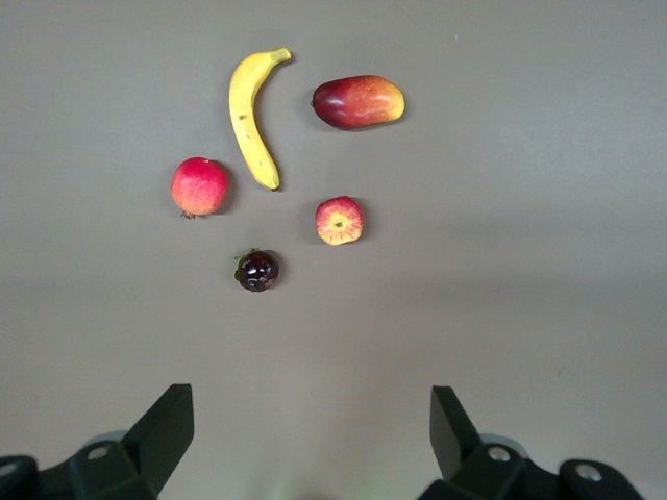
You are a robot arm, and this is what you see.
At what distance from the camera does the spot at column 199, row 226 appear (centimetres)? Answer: around 61.4 cm
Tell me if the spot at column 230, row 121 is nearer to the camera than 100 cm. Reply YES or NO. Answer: YES
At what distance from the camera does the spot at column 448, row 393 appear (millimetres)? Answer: around 143 mm
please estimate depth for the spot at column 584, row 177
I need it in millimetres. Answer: around 578 mm
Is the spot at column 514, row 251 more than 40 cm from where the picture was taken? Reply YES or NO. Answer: YES
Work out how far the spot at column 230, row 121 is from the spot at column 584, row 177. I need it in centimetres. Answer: around 51.6 cm
